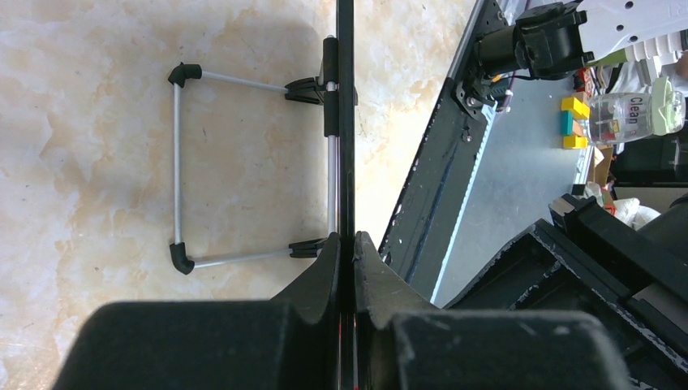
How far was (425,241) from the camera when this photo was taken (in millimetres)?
462

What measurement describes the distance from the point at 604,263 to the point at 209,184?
260 mm

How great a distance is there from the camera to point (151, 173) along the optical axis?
0.831 feet

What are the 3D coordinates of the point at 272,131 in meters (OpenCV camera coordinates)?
(-0.070, -0.057, 0.315)

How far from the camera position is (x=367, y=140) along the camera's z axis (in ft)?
1.296

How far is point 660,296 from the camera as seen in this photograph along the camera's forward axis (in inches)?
4.80

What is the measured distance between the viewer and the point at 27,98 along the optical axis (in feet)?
0.687

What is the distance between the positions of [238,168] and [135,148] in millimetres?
78

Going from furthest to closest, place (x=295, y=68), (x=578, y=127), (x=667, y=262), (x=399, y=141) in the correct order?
(x=578, y=127)
(x=399, y=141)
(x=295, y=68)
(x=667, y=262)

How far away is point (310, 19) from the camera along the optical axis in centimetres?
33.7

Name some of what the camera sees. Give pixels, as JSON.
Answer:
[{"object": "wire stand", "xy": [176, 162]}]

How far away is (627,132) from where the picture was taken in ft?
2.588

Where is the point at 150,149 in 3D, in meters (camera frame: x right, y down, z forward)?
(-0.144, -0.033, 0.252)

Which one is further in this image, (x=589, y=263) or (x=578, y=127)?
(x=578, y=127)

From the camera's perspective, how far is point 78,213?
0.227m

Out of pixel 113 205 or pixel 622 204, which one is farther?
pixel 622 204

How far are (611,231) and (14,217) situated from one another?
1.027 ft

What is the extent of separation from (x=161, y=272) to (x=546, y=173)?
0.713 metres
